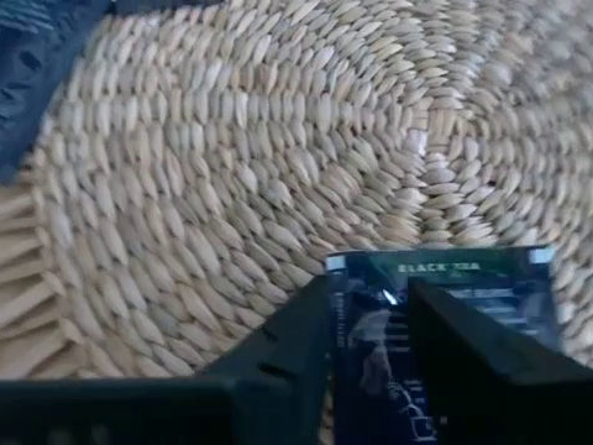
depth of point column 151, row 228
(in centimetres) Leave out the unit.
10.4

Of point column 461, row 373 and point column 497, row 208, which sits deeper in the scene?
point column 497, row 208

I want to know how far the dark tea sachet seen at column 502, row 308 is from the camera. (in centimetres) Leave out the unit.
9.1

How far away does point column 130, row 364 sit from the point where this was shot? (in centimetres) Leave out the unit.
9.5

